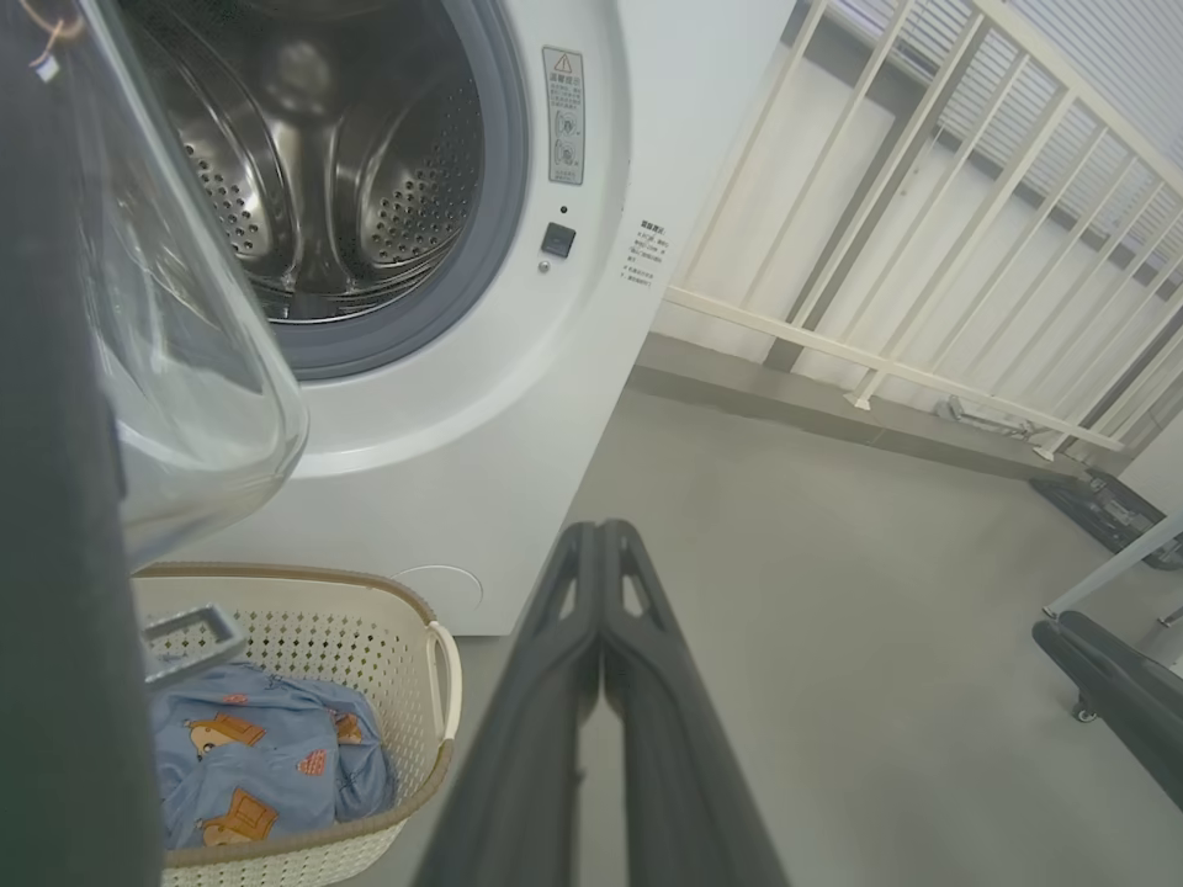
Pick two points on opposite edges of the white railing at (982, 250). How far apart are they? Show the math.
Physical size ~ 88.8 cm
Edges: (901, 399), (1079, 74)
Size in the image = sqrt((1079 - 901)**2 + (399 - 74)**2) = 371 px
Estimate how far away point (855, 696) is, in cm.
83.9
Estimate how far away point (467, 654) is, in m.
0.639
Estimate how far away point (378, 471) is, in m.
0.482
